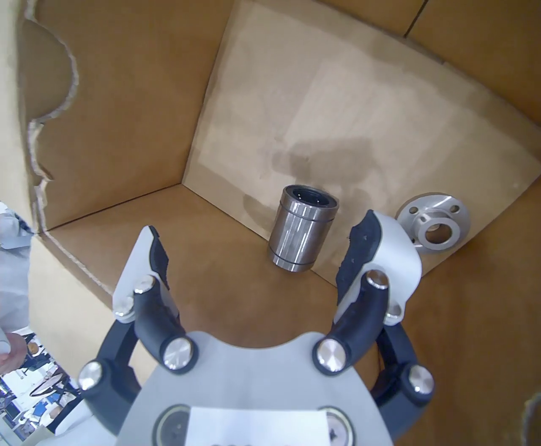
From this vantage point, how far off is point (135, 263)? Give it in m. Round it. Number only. 0.09
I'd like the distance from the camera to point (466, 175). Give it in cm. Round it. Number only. 15
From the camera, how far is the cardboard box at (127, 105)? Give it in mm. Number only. 152
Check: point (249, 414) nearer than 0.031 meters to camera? No.
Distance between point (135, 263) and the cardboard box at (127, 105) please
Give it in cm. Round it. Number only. 13
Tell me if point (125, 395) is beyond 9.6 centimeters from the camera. No.
